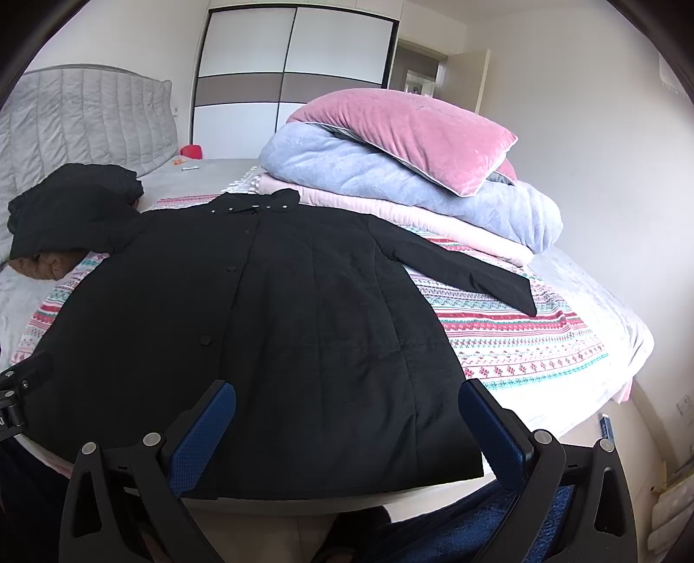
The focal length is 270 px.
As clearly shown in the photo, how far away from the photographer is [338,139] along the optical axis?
0.698 meters

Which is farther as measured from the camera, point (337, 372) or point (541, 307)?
point (541, 307)

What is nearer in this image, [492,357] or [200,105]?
[492,357]

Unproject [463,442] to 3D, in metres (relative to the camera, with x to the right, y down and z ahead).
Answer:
(0.119, 0.145, 0.231)

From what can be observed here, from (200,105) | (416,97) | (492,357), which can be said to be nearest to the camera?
(492,357)

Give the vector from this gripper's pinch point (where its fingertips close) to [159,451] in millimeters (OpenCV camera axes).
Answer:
(-58, 9, -73)

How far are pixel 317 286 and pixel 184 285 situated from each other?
19.8 centimetres

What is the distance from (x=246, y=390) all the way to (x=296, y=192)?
61.7cm

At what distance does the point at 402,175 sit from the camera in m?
0.661

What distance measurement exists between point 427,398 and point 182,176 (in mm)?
1281

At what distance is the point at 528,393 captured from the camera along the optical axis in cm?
31.2

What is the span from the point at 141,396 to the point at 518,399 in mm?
458

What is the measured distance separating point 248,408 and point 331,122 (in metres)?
0.785

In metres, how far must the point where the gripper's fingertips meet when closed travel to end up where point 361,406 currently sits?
0.144

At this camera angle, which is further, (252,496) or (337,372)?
(337,372)

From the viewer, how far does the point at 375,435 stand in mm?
233

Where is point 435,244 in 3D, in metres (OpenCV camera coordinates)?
(0.208, -0.139, 0.600)

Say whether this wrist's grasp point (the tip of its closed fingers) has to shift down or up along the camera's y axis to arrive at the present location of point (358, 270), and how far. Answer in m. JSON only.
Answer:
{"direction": "up", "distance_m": 0.092}

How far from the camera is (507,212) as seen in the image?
609 mm

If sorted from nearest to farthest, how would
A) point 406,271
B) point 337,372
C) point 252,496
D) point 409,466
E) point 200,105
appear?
point 252,496 < point 409,466 < point 337,372 < point 406,271 < point 200,105

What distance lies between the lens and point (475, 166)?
0.565 metres

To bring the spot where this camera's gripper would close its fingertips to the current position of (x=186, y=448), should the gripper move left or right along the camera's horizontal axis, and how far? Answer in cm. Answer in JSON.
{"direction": "left", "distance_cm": 5.2}

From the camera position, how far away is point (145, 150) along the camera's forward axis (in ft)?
3.029

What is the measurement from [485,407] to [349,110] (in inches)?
32.65

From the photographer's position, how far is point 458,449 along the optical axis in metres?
0.225

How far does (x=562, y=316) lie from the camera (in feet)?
1.609

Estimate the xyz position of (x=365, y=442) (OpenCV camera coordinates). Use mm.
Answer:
(16, 132, 226)
